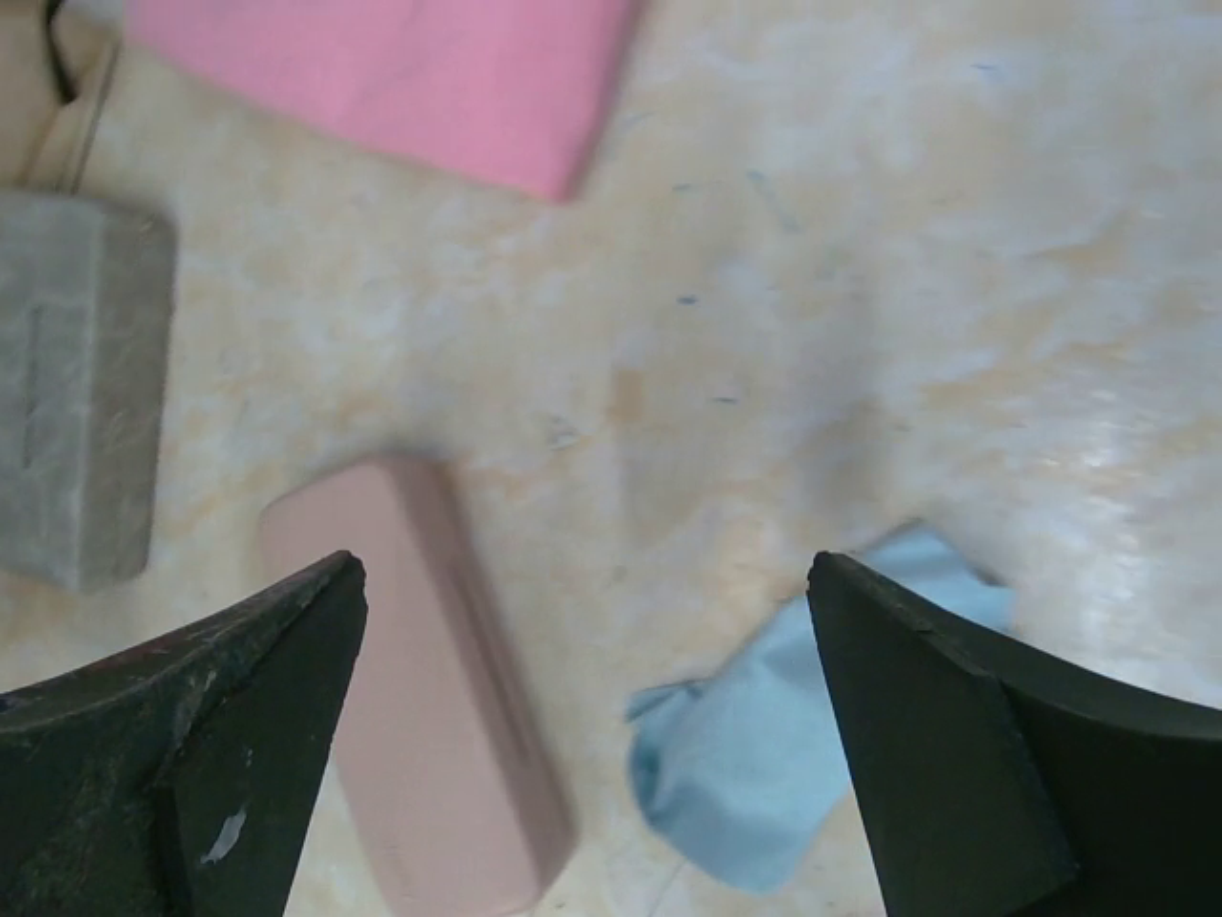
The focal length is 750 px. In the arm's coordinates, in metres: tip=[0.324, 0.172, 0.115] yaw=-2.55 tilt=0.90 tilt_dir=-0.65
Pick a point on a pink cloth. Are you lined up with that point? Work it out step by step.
Pink cloth: pixel (489, 90)
Where the gripper would land if lowered vertically: (709, 517)
Error right in the picture ≈ -0.067 m
Error up in the picture ≈ 0.134 m
Picture right, in the arm's axes = (cos(yaw), sin(yaw)) = (cos(-2.55), sin(-2.55)) = (-0.830, -0.558)
Picture up, in the arm's axes = (-sin(yaw), cos(yaw)) = (0.558, -0.830)
Move = error right * picture right + error up * picture up = -0.067 * (-0.830, -0.558) + 0.134 * (0.558, -0.830) = (0.130, -0.074) m
New position = tip + move = (0.324, 0.172) + (0.130, -0.074) = (0.454, 0.098) m
Length of the move = sqrt(0.130^2 + (-0.074)^2) = 0.150 m
Lined up (within 0.02 m)? 0.150 >= 0.02, so no
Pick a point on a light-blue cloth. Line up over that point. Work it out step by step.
Light-blue cloth: pixel (736, 759)
Where the gripper would land if lowered vertically: (709, 517)
Error right in the picture ≈ 0.011 m
Error up in the picture ≈ -0.076 m
Picture right, in the arm's axes = (cos(yaw), sin(yaw)) = (cos(-2.55), sin(-2.55)) = (-0.830, -0.558)
Picture up, in the arm's axes = (-sin(yaw), cos(yaw)) = (0.558, -0.830)
Move = error right * picture right + error up * picture up = 0.011 * (-0.830, -0.558) + (-0.076) * (0.558, -0.830) = (-0.052, 0.057) m
New position = tip + move = (0.324, 0.172) + (-0.052, 0.057) = (0.272, 0.229) m
Length of the move = sqrt((-0.052)^2 + 0.057^2) = 0.077 m
Already lined up (within 0.02 m)? 0.077 >= 0.02, so no
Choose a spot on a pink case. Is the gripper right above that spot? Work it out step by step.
Pink case: pixel (455, 803)
Where the gripper would land if lowered vertically: (709, 517)
Error right in the picture ≈ -0.080 m
Error up in the picture ≈ -0.099 m
Picture right, in the arm's axes = (cos(yaw), sin(yaw)) = (cos(-2.55), sin(-2.55)) = (-0.830, -0.558)
Picture up, in the arm's axes = (-sin(yaw), cos(yaw)) = (0.558, -0.830)
Move = error right * picture right + error up * picture up = -0.080 * (-0.830, -0.558) + (-0.099) * (0.558, -0.830) = (0.011, 0.127) m
New position = tip + move = (0.324, 0.172) + (0.011, 0.127) = (0.335, 0.299) m
Length of the move = sqrt(0.011^2 + 0.127^2) = 0.127 m
Lined up (within 0.02 m)? 0.127 >= 0.02, so no
